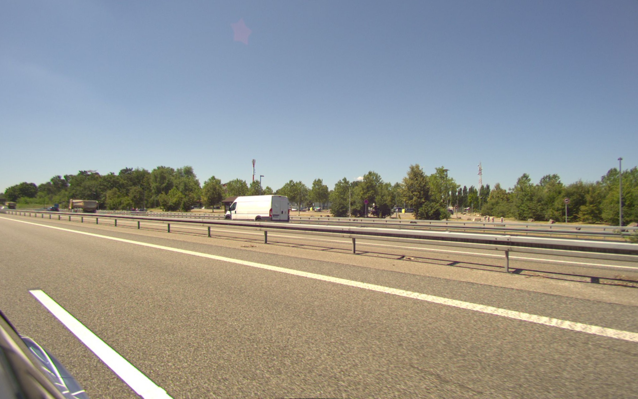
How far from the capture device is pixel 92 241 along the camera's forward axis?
44.6 ft

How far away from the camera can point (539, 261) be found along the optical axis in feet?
27.9

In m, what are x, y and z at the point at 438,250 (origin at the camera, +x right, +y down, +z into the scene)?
(4.18, 1.70, 11.17)

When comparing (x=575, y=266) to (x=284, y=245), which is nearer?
(x=575, y=266)

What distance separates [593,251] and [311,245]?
801 cm

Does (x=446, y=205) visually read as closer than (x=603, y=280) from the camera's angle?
No

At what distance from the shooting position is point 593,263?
8552 millimetres

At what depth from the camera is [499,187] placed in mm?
79356

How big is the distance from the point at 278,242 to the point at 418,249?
5156mm

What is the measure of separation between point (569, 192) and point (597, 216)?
372 cm

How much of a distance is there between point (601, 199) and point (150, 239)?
46.1 m

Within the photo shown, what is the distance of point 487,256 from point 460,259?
1214mm

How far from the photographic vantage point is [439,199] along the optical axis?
150 ft

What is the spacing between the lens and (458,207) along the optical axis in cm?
4606

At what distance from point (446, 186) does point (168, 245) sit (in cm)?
4773

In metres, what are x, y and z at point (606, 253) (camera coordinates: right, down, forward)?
(5.11, 0.93, 5.79)

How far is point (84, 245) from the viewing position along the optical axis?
12276mm

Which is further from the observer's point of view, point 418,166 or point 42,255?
point 418,166

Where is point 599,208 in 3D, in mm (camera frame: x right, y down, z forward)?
(31408, 1046, 36445)

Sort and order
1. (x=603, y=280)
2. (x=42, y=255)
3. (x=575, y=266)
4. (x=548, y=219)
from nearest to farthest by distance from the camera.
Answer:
(x=603, y=280) → (x=575, y=266) → (x=42, y=255) → (x=548, y=219)

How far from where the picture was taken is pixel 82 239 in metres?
14.3

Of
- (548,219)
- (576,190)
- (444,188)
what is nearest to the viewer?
(576,190)

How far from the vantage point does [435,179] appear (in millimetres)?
51279
